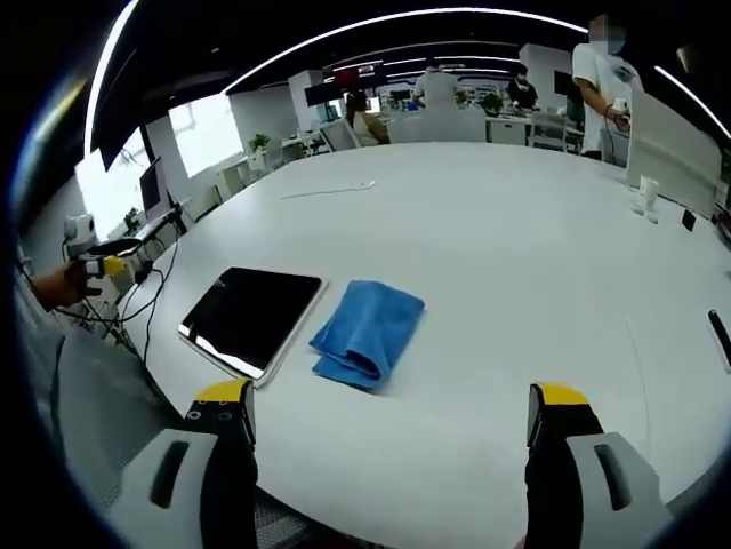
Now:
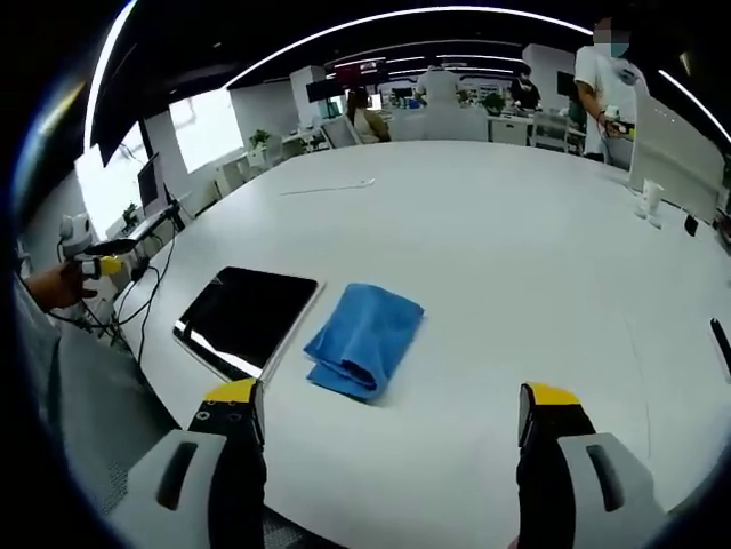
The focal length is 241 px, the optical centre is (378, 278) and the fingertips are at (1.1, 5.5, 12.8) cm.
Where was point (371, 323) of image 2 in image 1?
[374, 317]
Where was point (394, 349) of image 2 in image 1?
[396, 340]
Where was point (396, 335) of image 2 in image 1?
[398, 328]
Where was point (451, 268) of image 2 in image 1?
[451, 265]
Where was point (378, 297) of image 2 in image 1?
[380, 293]
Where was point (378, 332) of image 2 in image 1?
[380, 325]
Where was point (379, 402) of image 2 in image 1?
[383, 391]
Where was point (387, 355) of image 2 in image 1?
[390, 346]
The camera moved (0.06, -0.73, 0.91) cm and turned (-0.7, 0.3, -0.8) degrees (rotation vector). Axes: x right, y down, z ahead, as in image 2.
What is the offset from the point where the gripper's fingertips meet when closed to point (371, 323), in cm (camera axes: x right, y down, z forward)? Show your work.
Match in image 1: (374, 317)
Lens distortion: small
Without the rotation = (374, 317) rotated by (0.7, -0.3, 0.8) degrees = (372, 314)
Shift in y = 314 - 323 = -9 px, too small to triangulate
Depth by eye ≈ 20.8 cm
Right of the camera ≈ -0.5 cm
Down from the camera ≈ 4.0 cm
Offset = (right, down, depth) - fingertips = (-0.5, 4.0, 20.8) - (1.1, 5.5, 12.8) = (-1.6, -1.5, 8.0) cm
Would the fingertips close on that exact spot? no
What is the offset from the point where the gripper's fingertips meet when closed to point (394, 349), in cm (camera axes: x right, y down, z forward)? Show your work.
Match in image 1: (396, 340)
Lens distortion: small
Without the rotation = (396, 340) rotated by (0.7, -0.3, 0.8) degrees = (394, 337)
Shift in y = 337 - 349 = -12 px
Pixels from centre = 337 - 278 = 59 px
Depth = (focal length * move down - pixels from centre * move ahead) / shift = (241 * (-0.73) - 59 * 0.91) / (-12) = (-175.93 - 53.69) / (-12) = -229.62 / (-12) = 19.1 cm
Right of the camera ≈ 1.4 cm
Down from the camera ≈ 5.8 cm
Offset = (right, down, depth) - fingertips = (1.4, 5.8, 19.1) - (1.1, 5.5, 12.8) = (0.3, 0.3, 6.3) cm
Would the fingertips close on that exact spot? no
